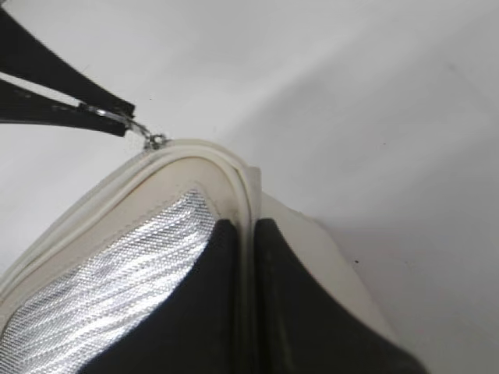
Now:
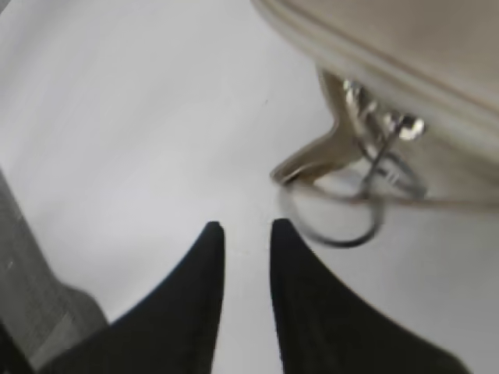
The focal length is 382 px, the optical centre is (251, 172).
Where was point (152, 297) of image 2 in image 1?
on the gripper
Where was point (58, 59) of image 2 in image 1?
[7, 198]
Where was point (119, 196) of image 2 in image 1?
out of view
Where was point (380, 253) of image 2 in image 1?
out of view
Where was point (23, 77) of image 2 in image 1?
out of view
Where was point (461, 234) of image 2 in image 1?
out of view
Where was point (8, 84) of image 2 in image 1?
out of view
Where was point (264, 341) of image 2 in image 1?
out of view
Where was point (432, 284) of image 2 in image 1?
out of view
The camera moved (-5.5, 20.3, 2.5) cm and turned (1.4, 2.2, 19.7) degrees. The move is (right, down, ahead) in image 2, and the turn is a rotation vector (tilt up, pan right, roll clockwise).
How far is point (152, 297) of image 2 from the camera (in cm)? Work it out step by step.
Match in image 1: it moves with the camera, so can't triangulate
Depth ≈ 7.9 cm
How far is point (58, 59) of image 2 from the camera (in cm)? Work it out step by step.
Match in image 1: (7, 198)
Lens distortion: small
Corrected for the turn = (7, 198) rotated by (-1.4, -2.2, -19.7) degrees = (10, 294)
Shift in y = 294 − 59 = 235 px
Pixels from centre = 294 − 172 = 122 px
Depth = (focal length × move down − pixels from centre × move ahead) / shift = (382 × 20.3 − 122 × 2.5) / 235 = (7754.6 − 305) / 235 = 7449.6 / 235 = 31.7 cm
